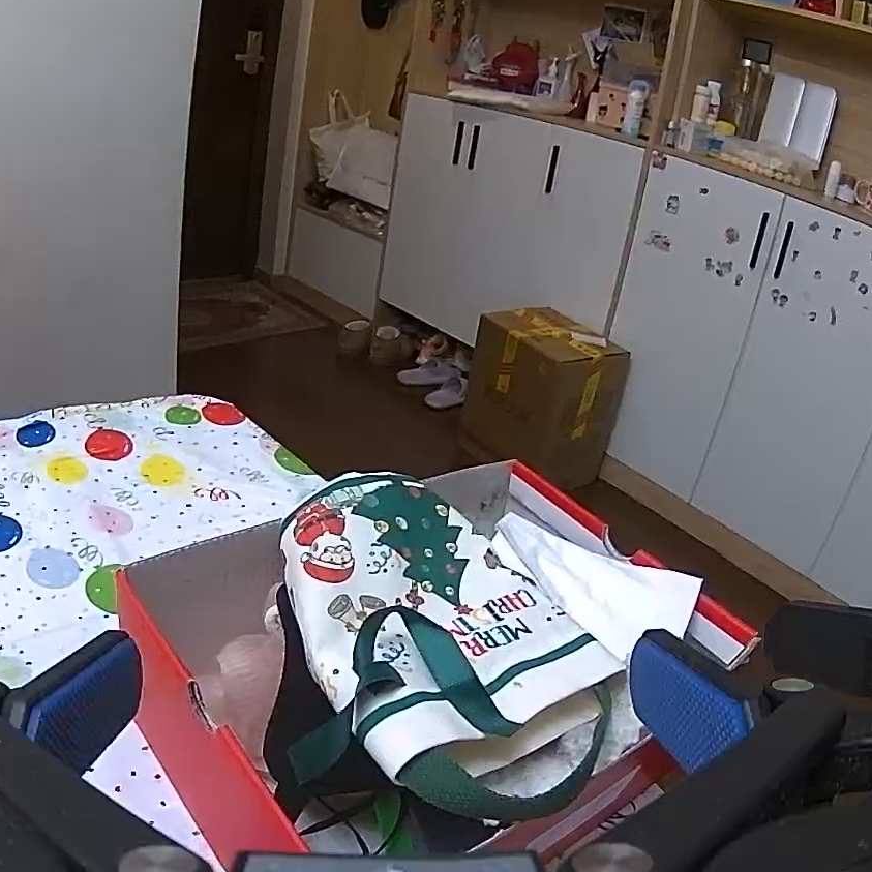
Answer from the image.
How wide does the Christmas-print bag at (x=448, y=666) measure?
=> 144 millimetres or so.
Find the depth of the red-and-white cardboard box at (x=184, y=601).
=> Approximately 408 millimetres.
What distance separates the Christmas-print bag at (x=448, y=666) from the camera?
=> Roughly 323 millimetres from the viewpoint.
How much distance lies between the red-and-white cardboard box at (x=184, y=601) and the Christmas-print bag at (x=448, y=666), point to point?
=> The distance is about 161 millimetres.
